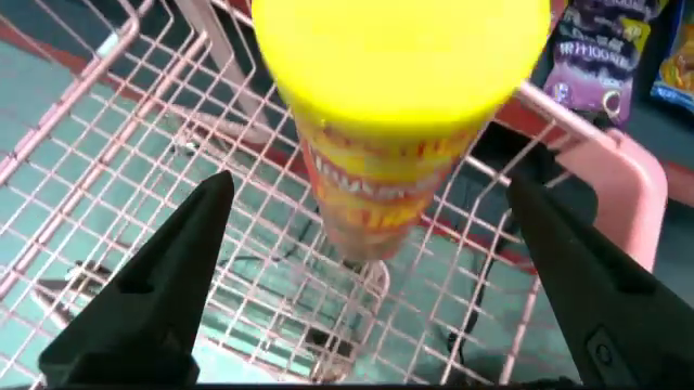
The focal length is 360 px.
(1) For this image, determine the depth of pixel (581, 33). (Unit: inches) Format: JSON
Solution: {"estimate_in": 16.9}
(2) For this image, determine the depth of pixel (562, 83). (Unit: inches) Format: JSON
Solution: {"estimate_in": 15.8}
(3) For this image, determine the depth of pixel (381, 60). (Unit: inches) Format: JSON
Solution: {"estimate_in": 2.9}
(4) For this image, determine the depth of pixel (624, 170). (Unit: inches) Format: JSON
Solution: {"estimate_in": 6.8}
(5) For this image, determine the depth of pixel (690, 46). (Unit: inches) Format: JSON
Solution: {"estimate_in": 16.4}
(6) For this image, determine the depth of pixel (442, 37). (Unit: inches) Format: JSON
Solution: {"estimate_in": 3.0}
